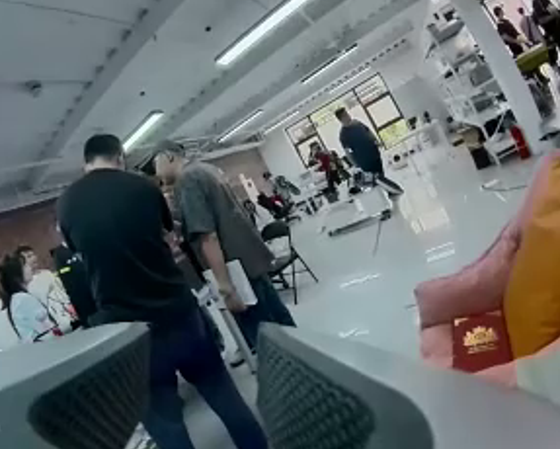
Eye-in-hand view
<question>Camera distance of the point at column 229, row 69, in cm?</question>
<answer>Roughly 376.6 centimetres</answer>
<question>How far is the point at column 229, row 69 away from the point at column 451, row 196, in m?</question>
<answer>Roughly 3.368 metres</answer>
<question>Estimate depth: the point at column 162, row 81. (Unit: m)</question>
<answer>Roughly 3.113 metres</answer>
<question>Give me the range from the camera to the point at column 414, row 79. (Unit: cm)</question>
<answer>Roughly 482.7 centimetres</answer>
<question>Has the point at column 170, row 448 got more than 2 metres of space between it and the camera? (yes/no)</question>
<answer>No</answer>
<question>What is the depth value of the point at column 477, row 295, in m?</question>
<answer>Roughly 0.987 metres</answer>
